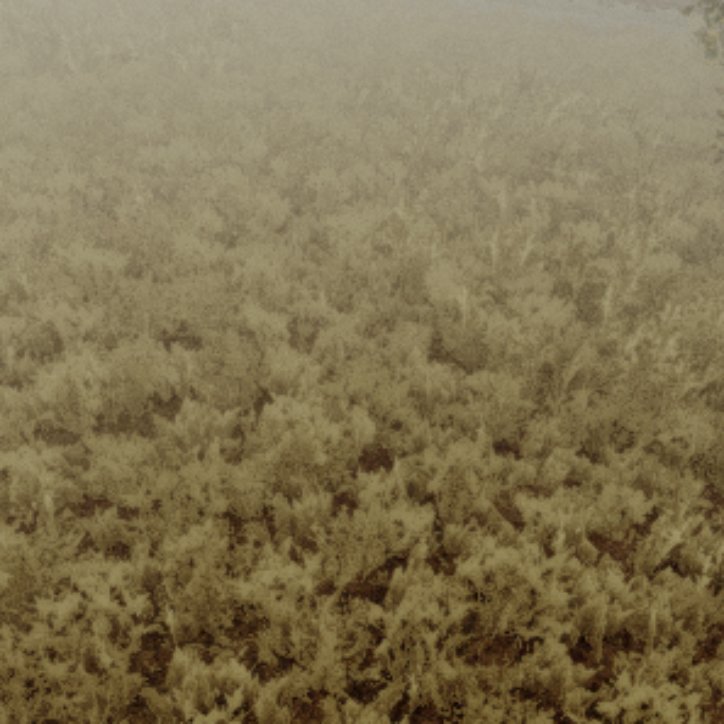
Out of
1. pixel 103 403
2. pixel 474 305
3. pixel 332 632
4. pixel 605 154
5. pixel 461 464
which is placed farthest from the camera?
pixel 605 154

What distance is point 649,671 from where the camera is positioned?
4.66 metres

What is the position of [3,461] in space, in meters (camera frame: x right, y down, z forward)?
(-2.40, 0.70, 5.29)

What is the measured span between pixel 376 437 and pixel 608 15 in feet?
61.0

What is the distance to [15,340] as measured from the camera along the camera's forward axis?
6999 millimetres

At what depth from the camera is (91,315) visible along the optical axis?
698 centimetres

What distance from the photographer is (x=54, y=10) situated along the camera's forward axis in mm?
16270

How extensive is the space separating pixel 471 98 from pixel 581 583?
429 inches

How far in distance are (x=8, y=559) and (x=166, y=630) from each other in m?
1.01

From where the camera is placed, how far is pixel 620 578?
489 cm

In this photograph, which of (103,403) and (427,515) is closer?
(427,515)

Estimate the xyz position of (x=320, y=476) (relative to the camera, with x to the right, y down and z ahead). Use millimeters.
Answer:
(-300, 874, 5747)

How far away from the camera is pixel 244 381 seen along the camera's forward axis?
643cm

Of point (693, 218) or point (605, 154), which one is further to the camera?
point (605, 154)

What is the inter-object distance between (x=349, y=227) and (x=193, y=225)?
5.67ft

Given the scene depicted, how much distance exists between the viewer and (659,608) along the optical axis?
15.4ft

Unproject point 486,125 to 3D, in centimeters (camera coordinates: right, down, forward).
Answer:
(183, -336, 1174)

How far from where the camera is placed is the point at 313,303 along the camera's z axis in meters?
7.67

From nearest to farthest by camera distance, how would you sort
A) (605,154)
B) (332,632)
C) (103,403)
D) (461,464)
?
(332,632)
(461,464)
(103,403)
(605,154)

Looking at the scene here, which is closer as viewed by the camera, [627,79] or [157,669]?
[157,669]

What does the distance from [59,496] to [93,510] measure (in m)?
0.31

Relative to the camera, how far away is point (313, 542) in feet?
17.8

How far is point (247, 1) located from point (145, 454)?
51.6ft
